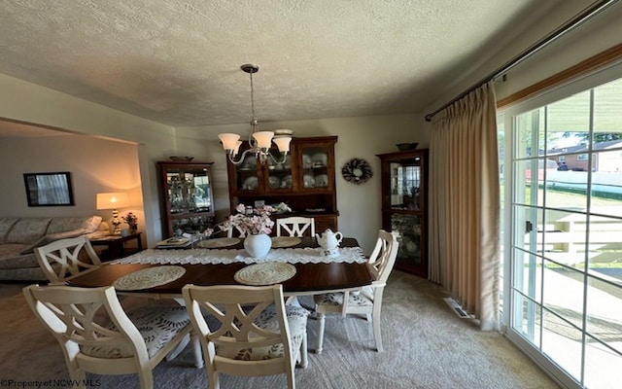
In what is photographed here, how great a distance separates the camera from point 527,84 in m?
1.71

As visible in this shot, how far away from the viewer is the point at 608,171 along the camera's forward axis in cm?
125

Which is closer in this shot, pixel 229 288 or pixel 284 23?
pixel 229 288

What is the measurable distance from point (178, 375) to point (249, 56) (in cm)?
234

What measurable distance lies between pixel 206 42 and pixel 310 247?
5.84ft

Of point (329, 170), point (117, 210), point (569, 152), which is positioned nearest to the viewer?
point (569, 152)

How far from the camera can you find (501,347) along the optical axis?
74.5 inches

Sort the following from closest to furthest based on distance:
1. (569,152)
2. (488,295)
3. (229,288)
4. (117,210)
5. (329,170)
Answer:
1. (229,288)
2. (569,152)
3. (488,295)
4. (329,170)
5. (117,210)

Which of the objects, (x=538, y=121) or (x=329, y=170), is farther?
(x=329, y=170)

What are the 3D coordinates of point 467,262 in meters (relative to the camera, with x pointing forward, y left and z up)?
(2.27, -1.44, -0.62)

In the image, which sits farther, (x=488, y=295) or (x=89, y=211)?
(x=89, y=211)

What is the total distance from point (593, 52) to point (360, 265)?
1.73 m

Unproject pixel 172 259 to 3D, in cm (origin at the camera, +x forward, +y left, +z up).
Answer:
(209, 117, -55)

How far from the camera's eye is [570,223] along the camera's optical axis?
4.81ft

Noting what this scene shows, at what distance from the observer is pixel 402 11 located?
139 centimetres

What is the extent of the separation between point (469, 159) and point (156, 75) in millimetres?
2779

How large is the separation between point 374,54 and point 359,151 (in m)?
2.07

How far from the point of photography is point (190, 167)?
12.2 feet

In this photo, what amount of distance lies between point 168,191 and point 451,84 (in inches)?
150

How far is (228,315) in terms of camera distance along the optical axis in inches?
48.6

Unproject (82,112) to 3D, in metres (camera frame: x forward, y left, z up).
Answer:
(2.59, 2.40, 0.86)

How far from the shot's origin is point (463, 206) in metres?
2.30

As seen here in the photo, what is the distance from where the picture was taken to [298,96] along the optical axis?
2.79 m
